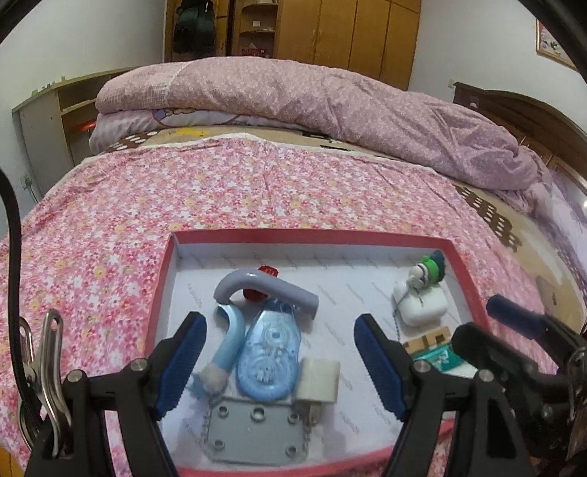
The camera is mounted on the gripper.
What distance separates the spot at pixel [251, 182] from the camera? 0.320 meters
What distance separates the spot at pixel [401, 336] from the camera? 0.180 meters
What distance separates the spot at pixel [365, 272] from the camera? 0.219 meters
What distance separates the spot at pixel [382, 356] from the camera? 0.081 meters
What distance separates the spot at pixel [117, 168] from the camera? 0.325 meters
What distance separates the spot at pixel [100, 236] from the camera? 0.193 meters
